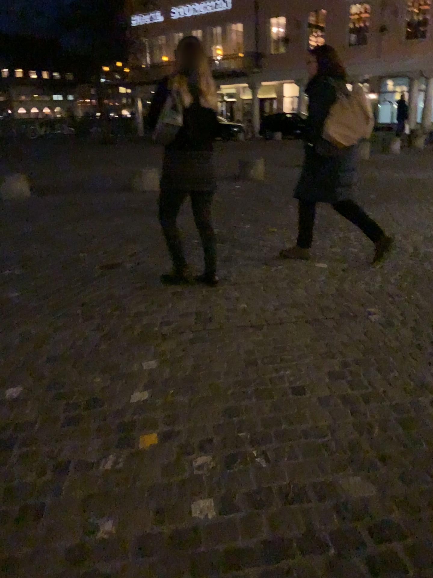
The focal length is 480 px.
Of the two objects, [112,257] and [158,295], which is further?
[112,257]

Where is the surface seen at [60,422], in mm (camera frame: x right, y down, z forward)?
(-681, 614, 2107)

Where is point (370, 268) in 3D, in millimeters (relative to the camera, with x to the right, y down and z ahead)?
(1235, -112, 3830)

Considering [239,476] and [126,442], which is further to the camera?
[126,442]

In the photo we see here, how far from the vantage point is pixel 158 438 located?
6.39 feet

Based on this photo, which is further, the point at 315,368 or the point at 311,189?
the point at 311,189

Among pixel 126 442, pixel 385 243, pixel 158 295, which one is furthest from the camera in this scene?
pixel 385 243

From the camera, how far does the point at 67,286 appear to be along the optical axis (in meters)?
3.84

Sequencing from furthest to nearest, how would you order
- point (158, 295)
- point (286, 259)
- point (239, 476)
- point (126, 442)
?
point (286, 259)
point (158, 295)
point (126, 442)
point (239, 476)

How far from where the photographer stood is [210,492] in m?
1.65

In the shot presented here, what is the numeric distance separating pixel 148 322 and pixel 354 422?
4.93 ft

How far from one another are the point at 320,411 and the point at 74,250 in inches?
141

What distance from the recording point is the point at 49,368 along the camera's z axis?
258cm

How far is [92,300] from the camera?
3.50 meters

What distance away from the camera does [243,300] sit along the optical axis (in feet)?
10.8

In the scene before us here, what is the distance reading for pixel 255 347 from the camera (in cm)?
263

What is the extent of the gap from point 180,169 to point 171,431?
1.89m

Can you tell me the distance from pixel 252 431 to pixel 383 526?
61cm

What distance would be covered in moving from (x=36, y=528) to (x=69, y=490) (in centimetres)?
17

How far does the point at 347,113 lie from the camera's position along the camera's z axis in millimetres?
3408

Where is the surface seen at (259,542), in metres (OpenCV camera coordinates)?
(0.13, 0.78, 1.44)

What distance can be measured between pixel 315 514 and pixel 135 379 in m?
1.16

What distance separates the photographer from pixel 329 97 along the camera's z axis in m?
3.47
